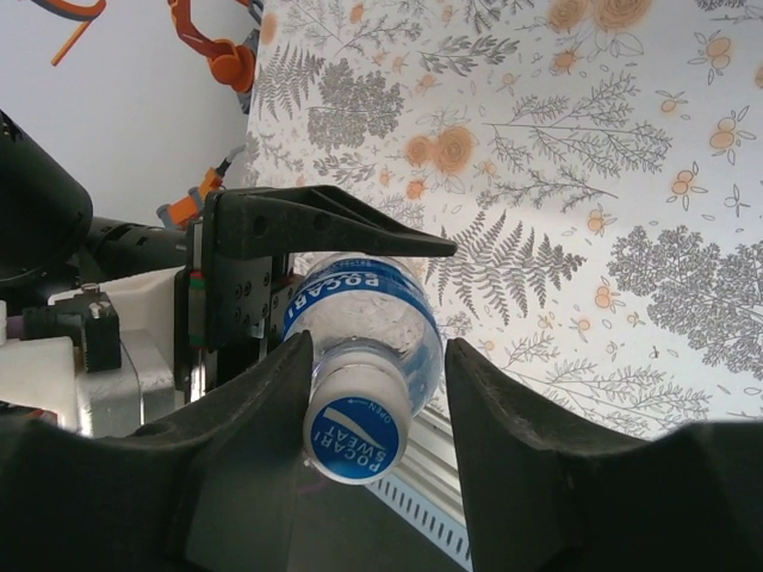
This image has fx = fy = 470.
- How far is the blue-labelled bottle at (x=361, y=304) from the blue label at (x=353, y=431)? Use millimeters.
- 51 mm
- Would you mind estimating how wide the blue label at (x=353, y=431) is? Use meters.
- 0.023 m
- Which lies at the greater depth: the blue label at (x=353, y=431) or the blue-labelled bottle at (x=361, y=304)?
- The blue-labelled bottle
